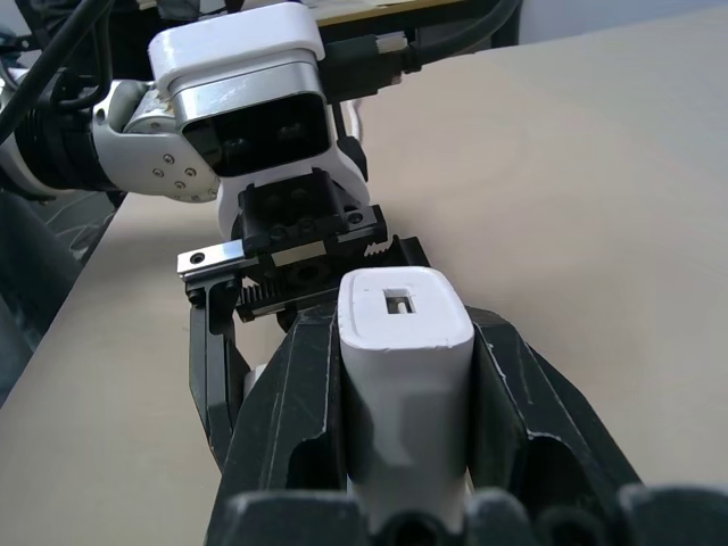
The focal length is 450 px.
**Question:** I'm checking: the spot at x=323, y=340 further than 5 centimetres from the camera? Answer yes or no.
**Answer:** yes

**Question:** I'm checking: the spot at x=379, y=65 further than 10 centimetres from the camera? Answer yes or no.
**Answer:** yes

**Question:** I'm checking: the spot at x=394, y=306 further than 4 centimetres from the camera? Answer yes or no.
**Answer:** yes

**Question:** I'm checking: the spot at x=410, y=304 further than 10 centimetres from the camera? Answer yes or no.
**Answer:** no

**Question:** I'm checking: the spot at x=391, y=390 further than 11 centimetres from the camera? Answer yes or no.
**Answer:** no

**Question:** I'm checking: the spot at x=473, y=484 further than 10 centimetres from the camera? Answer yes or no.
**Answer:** no

